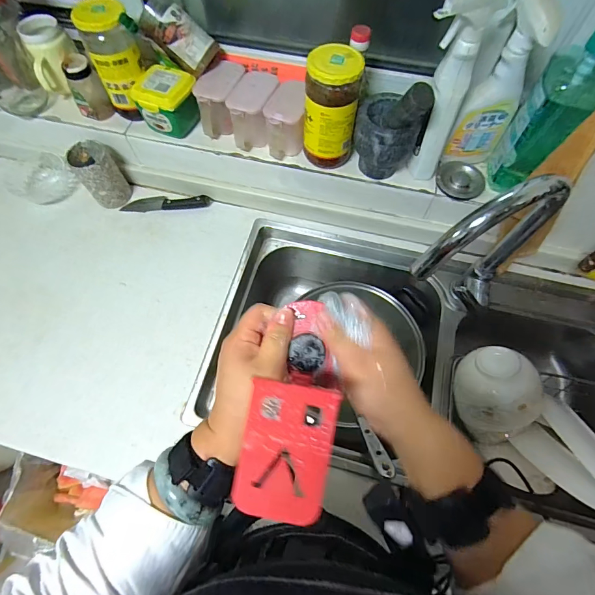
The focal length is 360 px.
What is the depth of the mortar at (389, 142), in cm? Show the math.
Edges: (384, 92), (384, 180)
True span ≈ 14.7 cm
Span in the image = 180 − 92 = 88 px
Depth = focal length × true span ÷ span in the image = 360 × 14.7 ÷ 88 = 60.1 cm
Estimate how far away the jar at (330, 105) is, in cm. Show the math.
Edges: (338, 43), (323, 168)
True span ≈ 20.5 cm
Span in the image = √((338 − 323)² + (168 − 43)²) = 126 px
Depth = focal length × true span ÷ span in the image = 360 × 20.5 ÷ 126 = 58.6 cm
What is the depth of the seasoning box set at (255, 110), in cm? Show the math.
Edges: (193, 91), (304, 91)
True span ≈ 20.2 cm
Span in the image = 304 − 193 = 111 px
Depth = focal length × true span ÷ span in the image = 360 × 20.2 ÷ 111 = 65.5 cm
